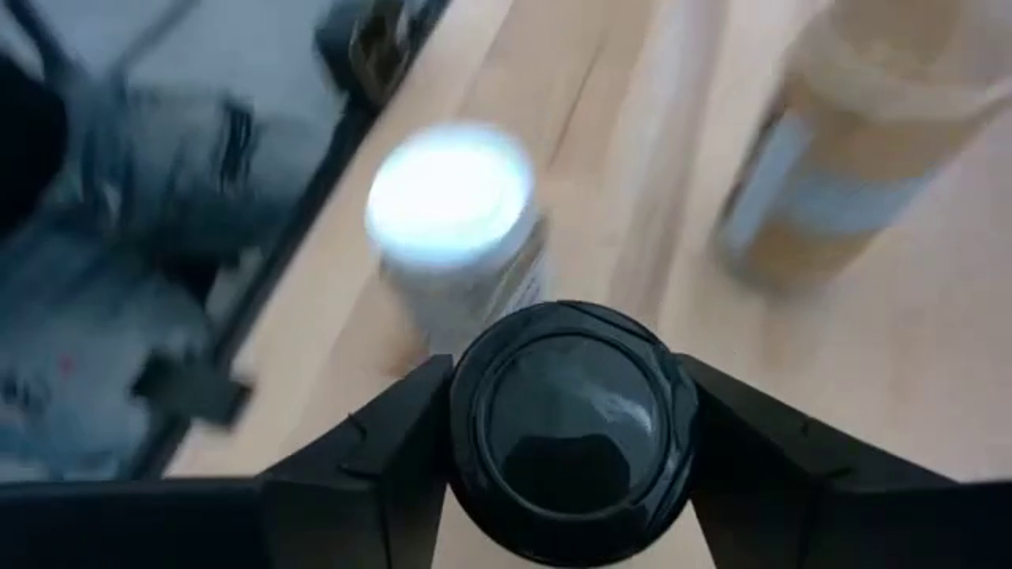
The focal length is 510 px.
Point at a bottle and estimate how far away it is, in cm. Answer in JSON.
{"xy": [897, 86], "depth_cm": 13.8}
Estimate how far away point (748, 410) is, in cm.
7.6
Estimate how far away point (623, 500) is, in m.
0.07
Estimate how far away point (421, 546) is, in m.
0.07
